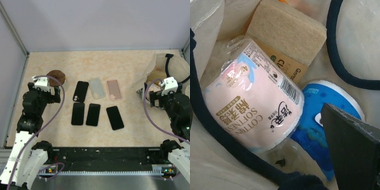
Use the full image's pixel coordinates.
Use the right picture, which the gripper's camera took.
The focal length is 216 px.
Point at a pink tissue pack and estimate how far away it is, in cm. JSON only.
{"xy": [253, 101], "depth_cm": 23.9}
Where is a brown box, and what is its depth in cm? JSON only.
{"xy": [285, 37], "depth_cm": 28.7}
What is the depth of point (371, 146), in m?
0.08
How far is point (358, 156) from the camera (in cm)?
9.5
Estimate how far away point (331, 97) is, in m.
0.29
